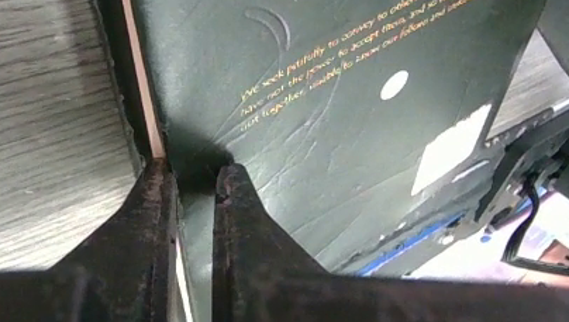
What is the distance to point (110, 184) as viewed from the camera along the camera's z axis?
147 millimetres

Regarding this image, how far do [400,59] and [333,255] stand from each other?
0.098 metres

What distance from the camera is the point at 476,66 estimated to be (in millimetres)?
211

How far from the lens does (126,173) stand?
14.8 centimetres

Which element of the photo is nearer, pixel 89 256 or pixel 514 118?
pixel 89 256

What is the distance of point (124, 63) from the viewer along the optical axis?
11.6cm

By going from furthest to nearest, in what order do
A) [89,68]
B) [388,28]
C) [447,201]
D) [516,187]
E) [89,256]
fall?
[516,187], [447,201], [388,28], [89,68], [89,256]

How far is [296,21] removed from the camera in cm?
12.9

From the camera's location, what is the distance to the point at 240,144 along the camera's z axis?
14.5 cm

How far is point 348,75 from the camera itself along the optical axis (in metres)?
0.157

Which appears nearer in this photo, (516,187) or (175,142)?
(175,142)

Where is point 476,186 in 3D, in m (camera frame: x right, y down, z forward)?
(0.112, 0.014, 0.382)

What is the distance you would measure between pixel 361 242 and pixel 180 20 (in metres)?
0.172

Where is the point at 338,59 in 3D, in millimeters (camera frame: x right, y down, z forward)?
(13, -25, 149)

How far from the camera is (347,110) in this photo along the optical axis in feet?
0.557

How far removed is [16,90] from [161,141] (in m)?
0.032

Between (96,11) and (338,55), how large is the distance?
62 mm

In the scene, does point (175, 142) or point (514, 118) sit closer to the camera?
point (175, 142)

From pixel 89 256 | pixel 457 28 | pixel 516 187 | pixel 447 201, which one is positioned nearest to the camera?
pixel 89 256

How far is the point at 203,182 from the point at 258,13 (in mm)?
36

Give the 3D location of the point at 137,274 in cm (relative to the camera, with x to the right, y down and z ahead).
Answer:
(-1.9, 1.5, 8.0)

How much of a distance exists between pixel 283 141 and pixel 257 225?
0.058 metres

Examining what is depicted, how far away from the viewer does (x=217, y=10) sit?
11.1cm
